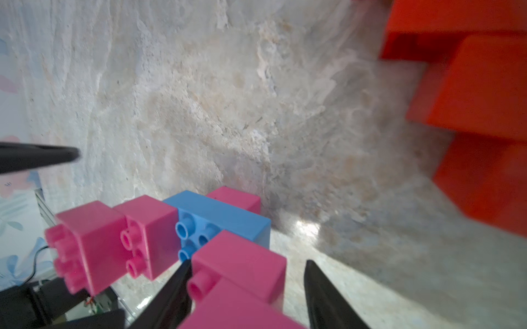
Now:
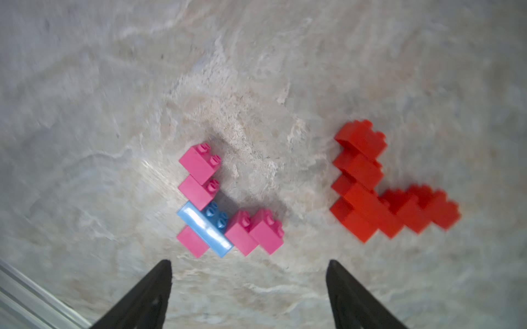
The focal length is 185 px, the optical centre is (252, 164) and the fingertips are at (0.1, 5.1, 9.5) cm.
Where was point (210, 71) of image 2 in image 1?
[146, 61]
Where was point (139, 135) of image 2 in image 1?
[136, 170]
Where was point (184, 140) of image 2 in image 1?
[161, 156]
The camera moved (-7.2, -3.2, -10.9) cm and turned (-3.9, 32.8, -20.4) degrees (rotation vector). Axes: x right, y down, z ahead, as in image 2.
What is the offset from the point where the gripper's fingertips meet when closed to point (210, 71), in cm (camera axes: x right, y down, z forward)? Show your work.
In image 1: (146, 61)
Lens distortion: small
With the camera's turn undone = (146, 61) rotated by (3.9, -32.8, 20.4) degrees = (-8, -126)
Parallax in x = -8 − 210 = -218 px
Pixels from centre = -8 − 252 = -260 px
Depth = (focal length × move right − pixels from centre × move ahead) ÷ parallax = (185 × (-7.2) − (-260) × (-10.9)) ÷ (-218) = (-1332 − 2834) ÷ (-218) = -4166 ÷ (-218) = 19.1 cm
Right of the camera ≈ -4.3 cm
Down from the camera ≈ -9.0 cm
Offset = (right, down, depth) − fingertips = (-4.3, -9.0, 19.1) − (0.1, 5.1, 9.5) = (-4.4, -14.1, 9.6) cm
Between the fingers? no
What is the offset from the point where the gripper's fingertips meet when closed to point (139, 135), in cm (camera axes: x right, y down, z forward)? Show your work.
In image 1: (136, 170)
Lens distortion: small
With the camera's turn undone = (136, 170) rotated by (3.9, -32.8, 20.4) degrees = (-125, 43)
Parallax in x = -125 − 139 = -264 px
Pixels from centre = -125 − 252 = -377 px
Depth = (focal length × move right − pixels from centre × move ahead) ÷ parallax = (185 × (-7.2) − (-377) × (-10.9)) ÷ (-264) = (-1332 − 4109.3) ÷ (-264) = -5441.3 ÷ (-264) = 20.6 cm
Right of the camera = (x − centre x) × depth ÷ focal length = (139 − 252) × 20.6 ÷ 185 = -12.6 cm
Down from the camera = (y − centre y) × depth ÷ focal length = (135 − 164) × 20.6 ÷ 185 = -3.2 cm
Offset = (right, down, depth) − fingertips = (-12.6, -3.2, 20.6) − (0.1, 5.1, 9.5) = (-12.7, -8.3, 11.1) cm
Between the fingers? no
